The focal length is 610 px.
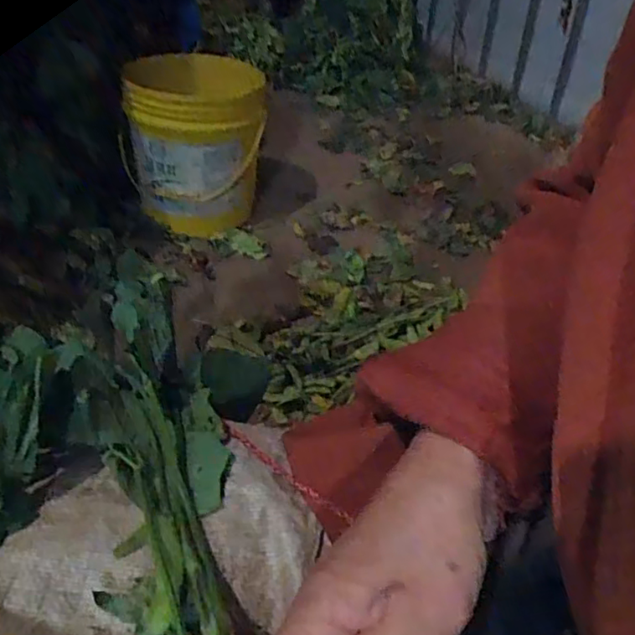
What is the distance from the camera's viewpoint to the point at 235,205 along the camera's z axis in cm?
114.0

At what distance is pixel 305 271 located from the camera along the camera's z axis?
1.084m

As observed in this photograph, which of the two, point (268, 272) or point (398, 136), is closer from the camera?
point (268, 272)

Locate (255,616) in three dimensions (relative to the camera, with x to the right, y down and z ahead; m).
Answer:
(-0.030, 0.142, 0.288)

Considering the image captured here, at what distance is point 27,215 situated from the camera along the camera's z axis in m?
0.916

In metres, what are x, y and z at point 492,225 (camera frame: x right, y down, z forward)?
(0.347, -0.182, 1.205)

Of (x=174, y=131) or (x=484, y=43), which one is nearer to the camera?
(x=174, y=131)

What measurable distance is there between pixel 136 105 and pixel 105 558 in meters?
0.954

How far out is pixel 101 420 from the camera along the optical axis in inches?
13.18

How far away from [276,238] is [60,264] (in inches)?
17.62

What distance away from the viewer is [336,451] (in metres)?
0.320

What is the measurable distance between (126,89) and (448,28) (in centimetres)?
114.9

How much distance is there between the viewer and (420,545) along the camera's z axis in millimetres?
220

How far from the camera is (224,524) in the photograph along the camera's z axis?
308 mm

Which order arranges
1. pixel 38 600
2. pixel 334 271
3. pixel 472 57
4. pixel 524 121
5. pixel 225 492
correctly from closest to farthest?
pixel 38 600, pixel 225 492, pixel 334 271, pixel 524 121, pixel 472 57

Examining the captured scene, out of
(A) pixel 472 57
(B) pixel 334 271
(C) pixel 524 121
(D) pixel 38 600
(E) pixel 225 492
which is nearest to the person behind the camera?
(D) pixel 38 600

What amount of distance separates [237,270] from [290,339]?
25.2 centimetres

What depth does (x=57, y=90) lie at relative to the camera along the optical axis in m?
0.983

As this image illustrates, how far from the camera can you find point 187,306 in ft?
3.071

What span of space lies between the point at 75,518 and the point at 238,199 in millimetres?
889

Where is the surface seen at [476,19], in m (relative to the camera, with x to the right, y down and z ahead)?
(0.500, -0.937, 1.908)

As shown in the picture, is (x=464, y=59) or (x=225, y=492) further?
(x=464, y=59)

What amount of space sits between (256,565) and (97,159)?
0.970 m
